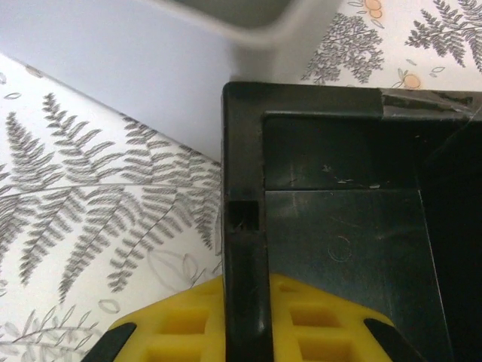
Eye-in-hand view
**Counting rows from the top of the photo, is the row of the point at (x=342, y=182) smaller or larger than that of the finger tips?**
Smaller.

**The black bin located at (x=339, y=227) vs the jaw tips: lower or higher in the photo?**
Higher.

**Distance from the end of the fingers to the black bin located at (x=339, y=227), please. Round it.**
6 cm.

